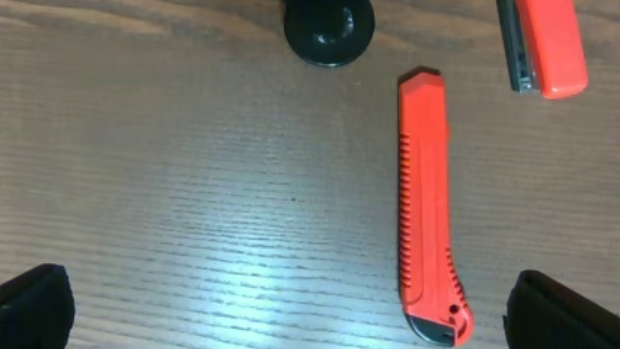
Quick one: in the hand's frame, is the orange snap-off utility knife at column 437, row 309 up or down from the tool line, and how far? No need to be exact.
0.13 metres down.
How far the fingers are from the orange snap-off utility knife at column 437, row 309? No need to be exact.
0.19 metres.
